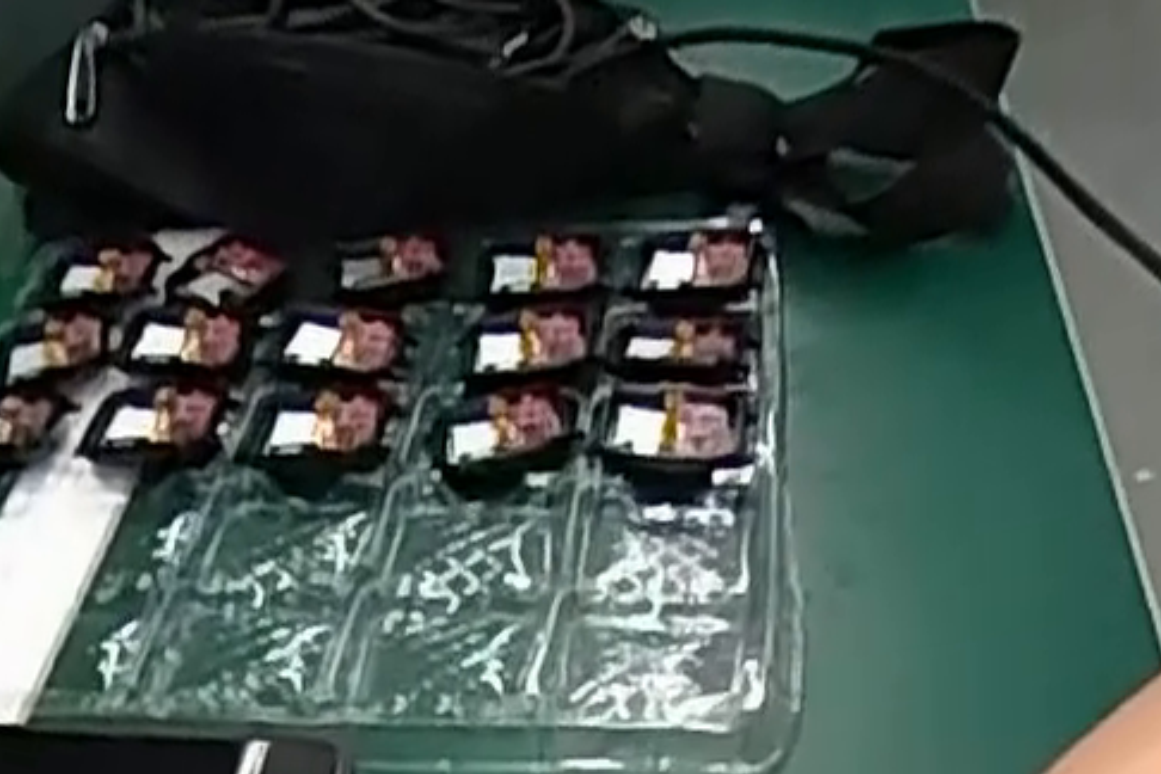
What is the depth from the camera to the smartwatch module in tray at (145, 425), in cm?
56.4
